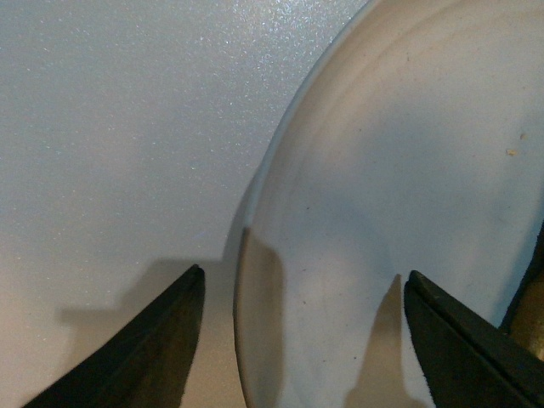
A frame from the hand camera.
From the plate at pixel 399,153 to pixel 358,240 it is 0.030 m.
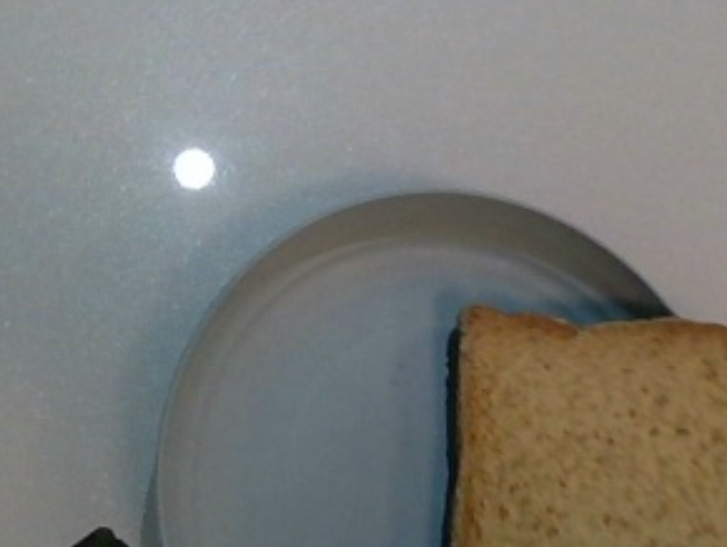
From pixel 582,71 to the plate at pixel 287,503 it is 0.221 m.
